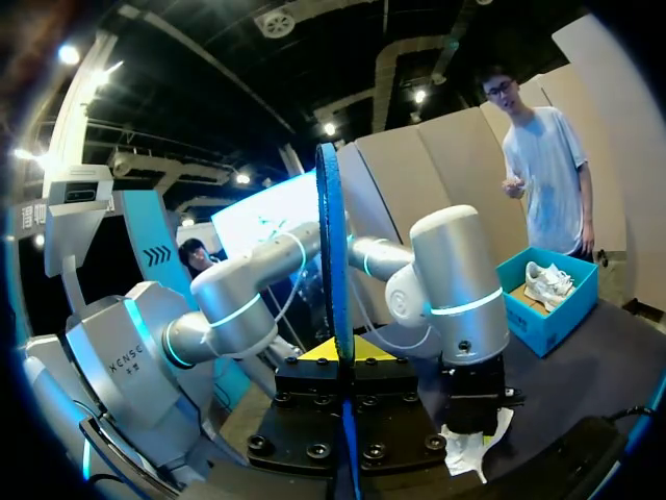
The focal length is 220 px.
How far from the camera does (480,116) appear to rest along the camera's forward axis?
165.3cm

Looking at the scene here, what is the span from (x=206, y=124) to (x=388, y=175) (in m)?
3.134

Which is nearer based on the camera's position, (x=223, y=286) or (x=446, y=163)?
(x=223, y=286)

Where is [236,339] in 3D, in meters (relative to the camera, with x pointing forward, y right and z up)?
(0.338, -0.200, -0.149)

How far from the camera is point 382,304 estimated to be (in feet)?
7.140

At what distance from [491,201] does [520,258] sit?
59.09 inches

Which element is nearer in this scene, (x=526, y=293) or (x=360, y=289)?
(x=526, y=293)

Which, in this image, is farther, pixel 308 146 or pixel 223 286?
pixel 308 146

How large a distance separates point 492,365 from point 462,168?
2.134m

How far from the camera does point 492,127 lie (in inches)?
64.43

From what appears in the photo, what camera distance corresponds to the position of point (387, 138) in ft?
5.758

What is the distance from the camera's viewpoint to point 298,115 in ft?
11.609

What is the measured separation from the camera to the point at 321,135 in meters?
4.140

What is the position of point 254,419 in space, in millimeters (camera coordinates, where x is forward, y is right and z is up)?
(1587, -931, -1623)

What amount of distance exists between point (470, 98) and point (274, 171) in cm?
452.7

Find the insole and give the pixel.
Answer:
[334,303]

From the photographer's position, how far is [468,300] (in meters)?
0.208

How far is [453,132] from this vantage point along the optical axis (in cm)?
176.4
